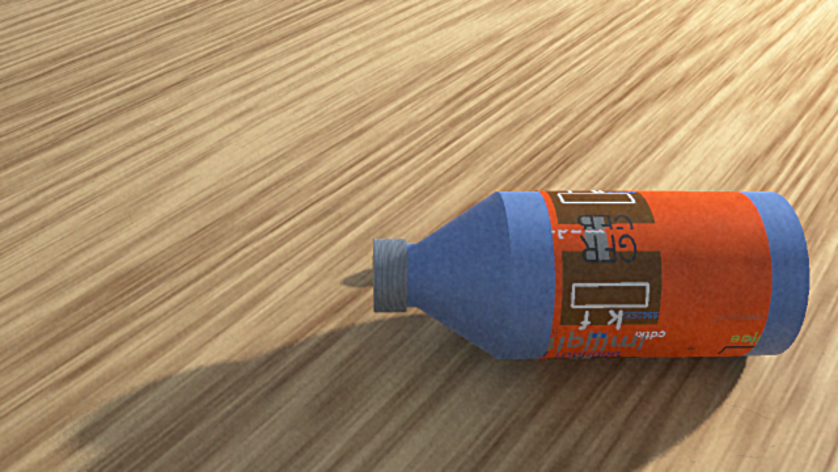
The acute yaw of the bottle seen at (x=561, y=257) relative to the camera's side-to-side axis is 4 deg.
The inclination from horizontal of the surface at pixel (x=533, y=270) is 47 deg.
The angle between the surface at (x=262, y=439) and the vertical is 90 deg.
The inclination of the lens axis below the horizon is 37 deg.
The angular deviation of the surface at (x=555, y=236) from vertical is 64 deg.
